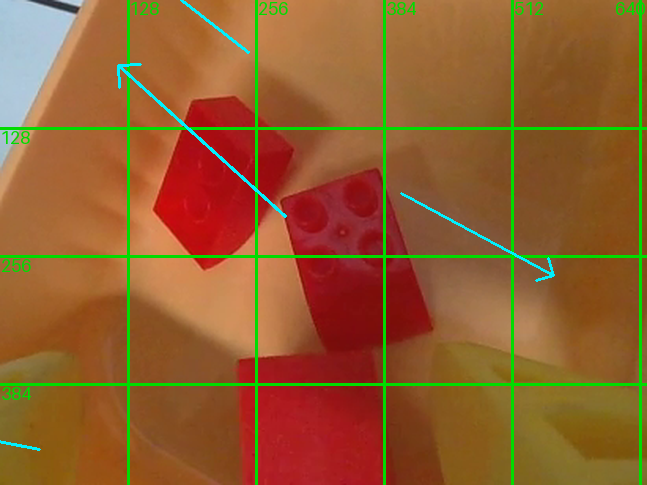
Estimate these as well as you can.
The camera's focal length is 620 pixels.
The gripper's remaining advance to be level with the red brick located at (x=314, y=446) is 1.4 inches.
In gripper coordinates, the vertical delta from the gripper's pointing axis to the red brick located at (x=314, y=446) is 2.4 inches down.
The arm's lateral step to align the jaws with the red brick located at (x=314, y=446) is 0.6 inches right.
